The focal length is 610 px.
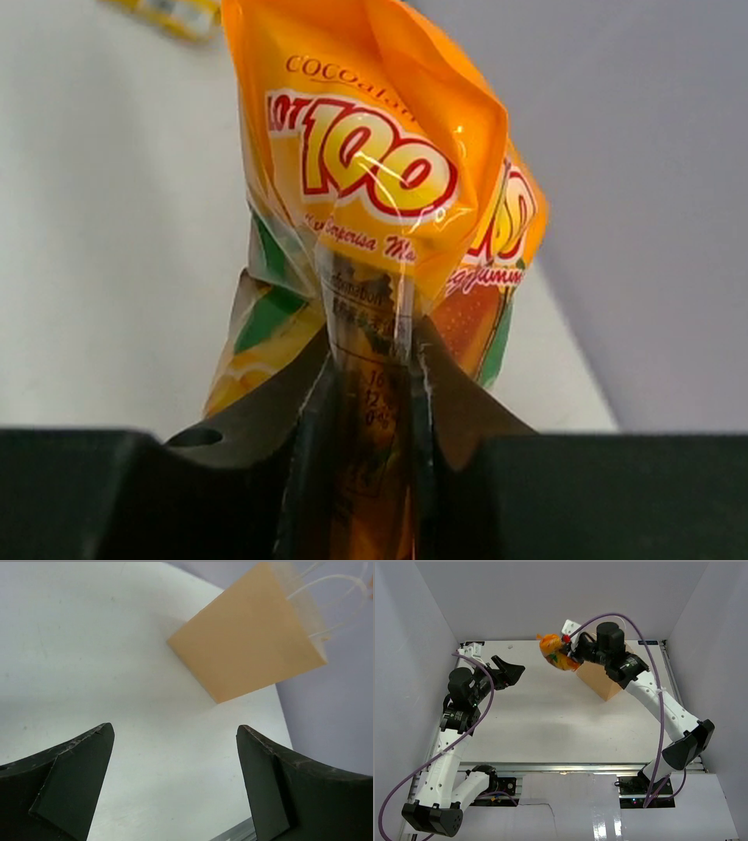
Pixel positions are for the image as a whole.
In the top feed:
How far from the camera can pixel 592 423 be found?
0.627m

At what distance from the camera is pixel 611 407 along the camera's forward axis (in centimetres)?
64.4

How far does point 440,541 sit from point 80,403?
0.465m

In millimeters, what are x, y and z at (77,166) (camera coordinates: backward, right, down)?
(-524, -250, -97)

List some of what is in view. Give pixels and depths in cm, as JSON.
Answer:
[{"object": "crinkled orange snack bag", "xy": [363, 175], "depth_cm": 12.1}, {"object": "yellow packet", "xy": [161, 3], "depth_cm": 58.5}]

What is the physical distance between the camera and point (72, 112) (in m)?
0.539

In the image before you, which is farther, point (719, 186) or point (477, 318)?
point (719, 186)

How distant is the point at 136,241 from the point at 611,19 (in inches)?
18.25

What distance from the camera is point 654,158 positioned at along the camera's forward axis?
1.760 feet

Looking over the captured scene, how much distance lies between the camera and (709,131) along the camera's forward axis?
19.13 inches

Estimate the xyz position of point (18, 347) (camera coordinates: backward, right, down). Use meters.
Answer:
(-0.457, -0.258, 0.049)

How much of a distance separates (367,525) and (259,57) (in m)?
0.097

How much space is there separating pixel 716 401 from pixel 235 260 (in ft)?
1.497

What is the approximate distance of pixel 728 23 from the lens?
1.479ft

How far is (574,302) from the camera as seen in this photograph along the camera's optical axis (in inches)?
26.13

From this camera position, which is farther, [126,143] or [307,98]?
[126,143]

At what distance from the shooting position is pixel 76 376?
1.525 feet

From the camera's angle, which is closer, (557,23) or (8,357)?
(8,357)
